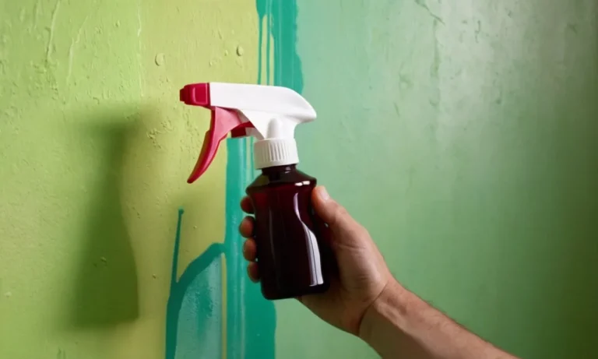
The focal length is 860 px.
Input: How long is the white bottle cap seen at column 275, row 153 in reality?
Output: I'd guess 35 mm.
